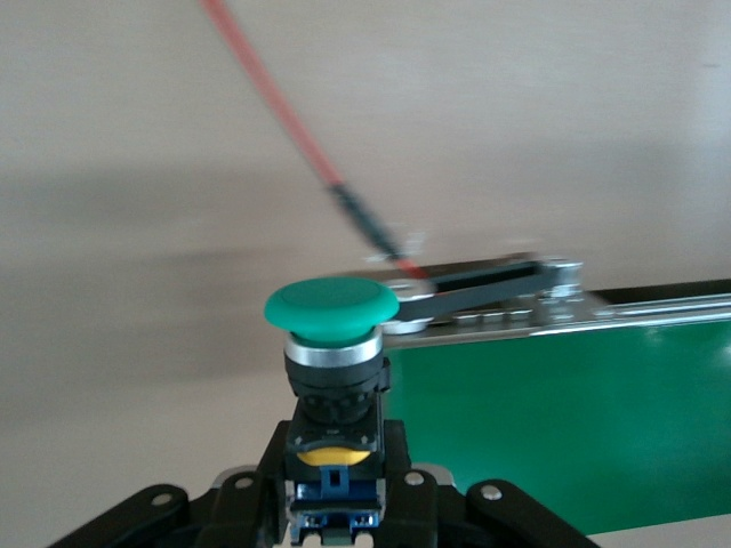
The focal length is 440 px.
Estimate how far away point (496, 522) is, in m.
0.10
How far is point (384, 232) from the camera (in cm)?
26.9
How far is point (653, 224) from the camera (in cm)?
29.6
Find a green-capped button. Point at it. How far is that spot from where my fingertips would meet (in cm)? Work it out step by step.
Where the fingertips would meet: pixel (341, 446), depth ≈ 16.4 cm
Green-capped button: pixel (326, 311), depth ≈ 11.3 cm
Forward = object depth - fingertip depth = 11.3 - 16.4 = -5.1 cm
Right of the fingertips ≈ -0.1 cm
Down from the fingertips ≈ -5.4 cm
Straight-line distance = √(forward² + right² + down²) = √((-5.1)² + (-0.1)² + (-5.4)²) = 7.4 cm
